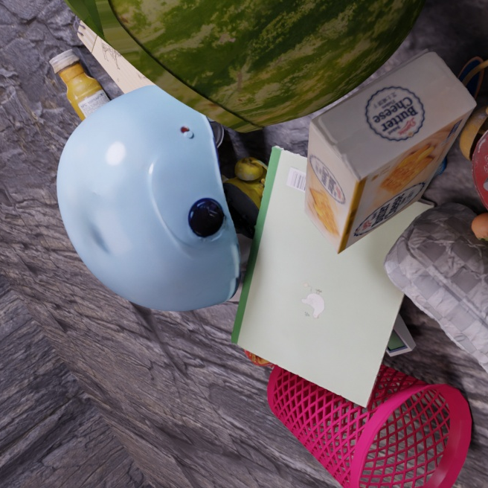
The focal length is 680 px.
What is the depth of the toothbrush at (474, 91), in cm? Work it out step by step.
Opposite edges: (469, 59), (444, 170)
Physical span parallel to the image plane ~ 9.7 cm
Span in pixels = sqrt((469 - 444)**2 + (170 - 59)**2) = 114 px
Distance from the camera = focal length * physical span / span in pixels = 680 * 9.7 / 114 = 57.9 cm
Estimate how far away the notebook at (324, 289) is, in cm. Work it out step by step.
Opposite edges: (421, 202), (353, 403)
Physical span parallel to the image plane ~ 23.0 cm
Span in pixels = sqrt((421 - 353)**2 + (403 - 202)**2) = 212 px
Distance from the camera = focal length * physical span / span in pixels = 680 * 23.0 / 212 = 73.8 cm
